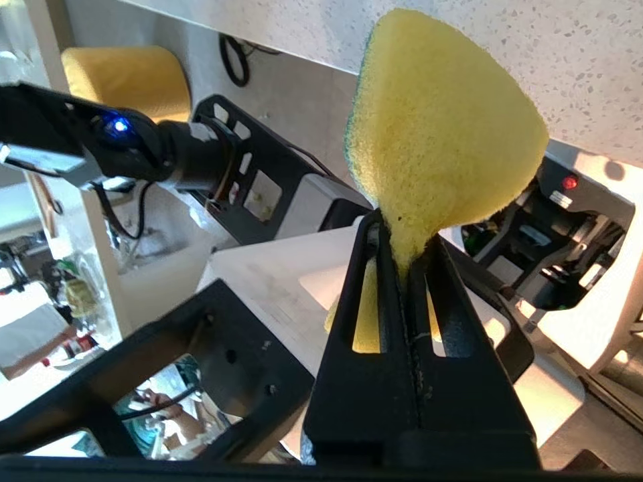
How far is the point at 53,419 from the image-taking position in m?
0.230

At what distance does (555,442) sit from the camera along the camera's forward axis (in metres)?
0.375

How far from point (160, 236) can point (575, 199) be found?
298.4 centimetres

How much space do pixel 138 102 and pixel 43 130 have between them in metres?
1.775

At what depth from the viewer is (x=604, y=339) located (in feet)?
3.031

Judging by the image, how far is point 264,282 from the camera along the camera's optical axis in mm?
285

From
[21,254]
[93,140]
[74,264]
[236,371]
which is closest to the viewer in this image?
[236,371]

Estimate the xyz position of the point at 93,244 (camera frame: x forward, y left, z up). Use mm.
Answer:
(1316, 660, -8)

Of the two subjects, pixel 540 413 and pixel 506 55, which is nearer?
pixel 506 55

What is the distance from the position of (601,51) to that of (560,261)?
0.811 meters

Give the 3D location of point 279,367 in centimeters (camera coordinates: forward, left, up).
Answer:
(23.8, 2.2, -6.8)

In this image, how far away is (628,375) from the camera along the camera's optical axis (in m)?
1.133

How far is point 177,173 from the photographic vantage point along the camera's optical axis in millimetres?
541

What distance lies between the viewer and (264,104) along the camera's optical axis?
1.889m

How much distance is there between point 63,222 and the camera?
1485 millimetres

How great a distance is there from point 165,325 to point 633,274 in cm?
92.1

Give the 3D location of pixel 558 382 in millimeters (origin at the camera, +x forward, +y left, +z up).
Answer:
(366, -209, -125)

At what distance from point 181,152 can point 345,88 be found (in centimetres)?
114.1

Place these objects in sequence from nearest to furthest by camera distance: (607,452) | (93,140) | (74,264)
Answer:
(607,452) → (93,140) → (74,264)

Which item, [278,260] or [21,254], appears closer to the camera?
[278,260]

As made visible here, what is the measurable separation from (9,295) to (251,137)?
440.5 cm

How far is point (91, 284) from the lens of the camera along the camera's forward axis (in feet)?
4.886

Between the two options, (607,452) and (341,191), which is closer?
(607,452)
